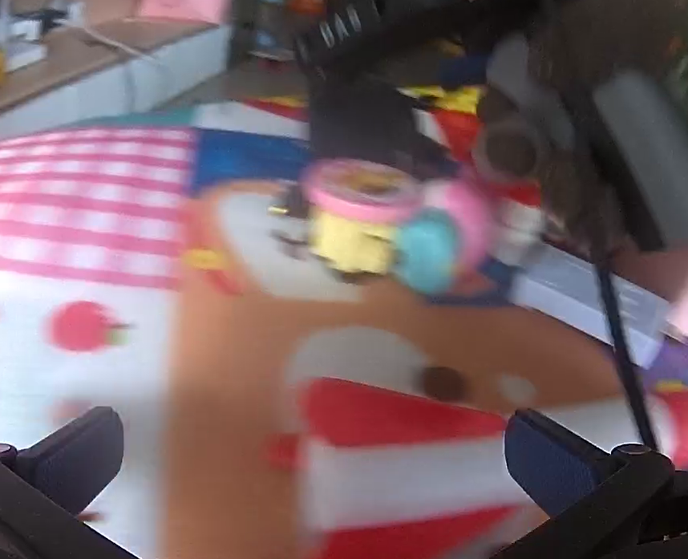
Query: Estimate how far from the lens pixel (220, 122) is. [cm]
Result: That's 42 cm.
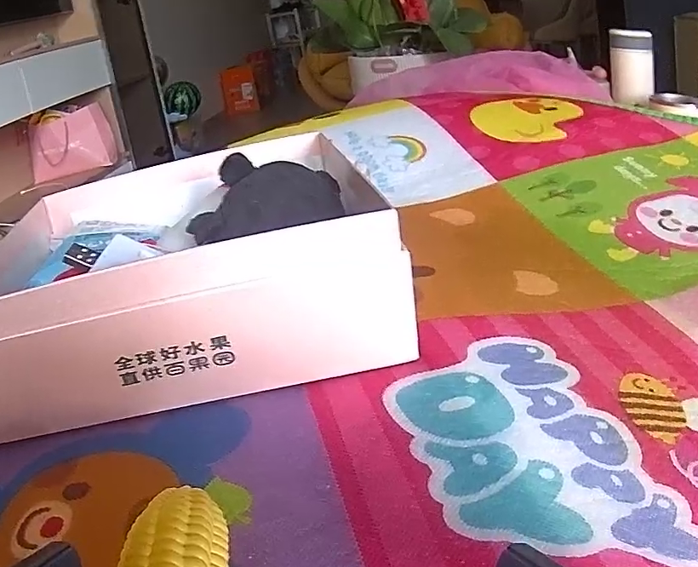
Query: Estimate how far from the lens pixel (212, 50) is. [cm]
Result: That's 413 cm.
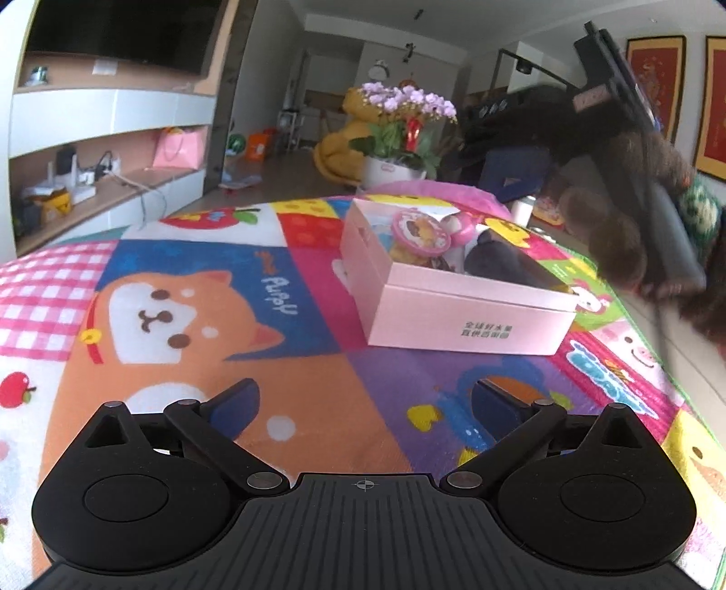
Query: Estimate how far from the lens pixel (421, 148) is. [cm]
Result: That's 124 cm.
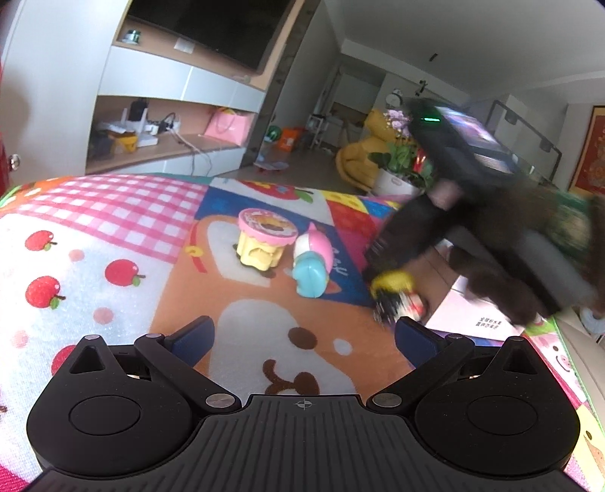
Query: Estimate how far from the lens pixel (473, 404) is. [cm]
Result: That's 5 cm.
